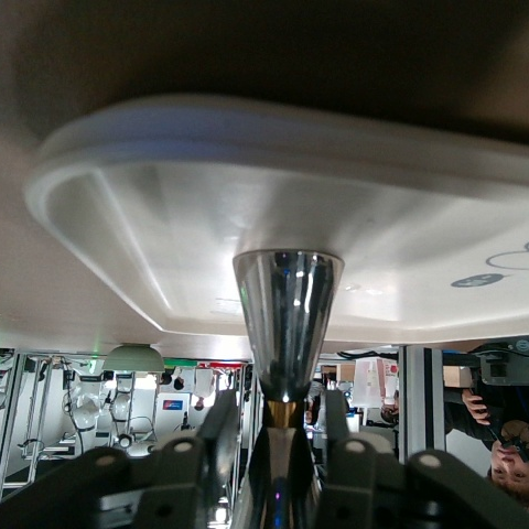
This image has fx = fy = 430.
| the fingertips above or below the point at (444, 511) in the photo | above |
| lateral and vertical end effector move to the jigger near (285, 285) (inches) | 0.2 to the right / 2.3 up |
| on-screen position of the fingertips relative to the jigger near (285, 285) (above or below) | below |
